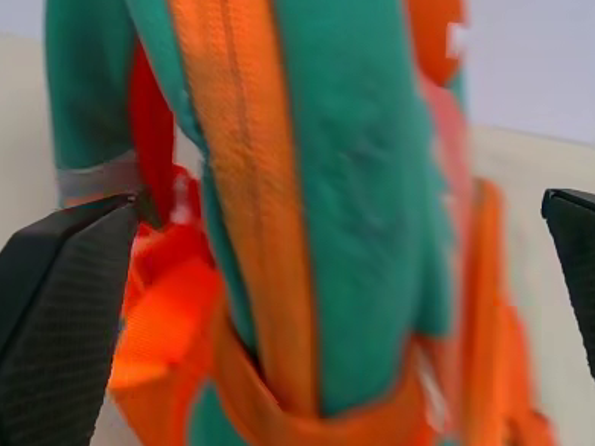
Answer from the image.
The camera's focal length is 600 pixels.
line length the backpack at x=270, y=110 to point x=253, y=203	14 millimeters
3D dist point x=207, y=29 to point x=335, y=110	22 millimeters
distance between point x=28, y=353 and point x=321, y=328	45 millimeters
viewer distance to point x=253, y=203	89 millimeters
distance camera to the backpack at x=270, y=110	85 millimeters
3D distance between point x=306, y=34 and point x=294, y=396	57 millimeters
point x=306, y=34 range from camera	83 millimeters
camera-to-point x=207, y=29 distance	85 millimeters
